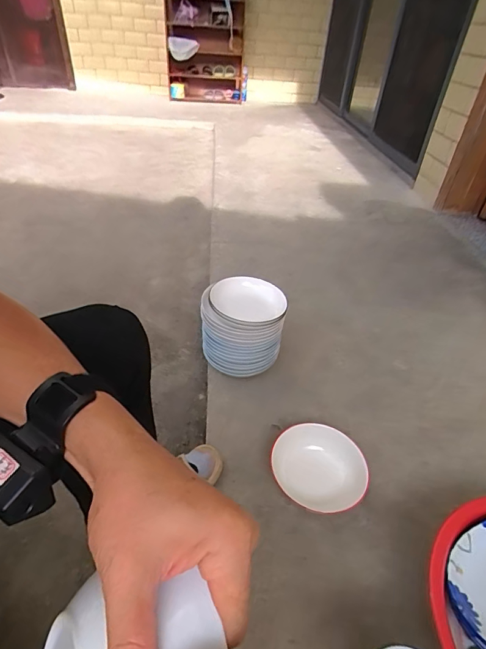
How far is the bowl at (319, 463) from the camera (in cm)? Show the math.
Opposite edges: (271, 468), (368, 468)
Physical size ~ 18.7 cm
Size in the image = 368 - 271 = 97 px
Focal length ~ 380 px
Depth = focal length * physical size / size in the image = 380 * 18.7 / 97 = 73.3 cm
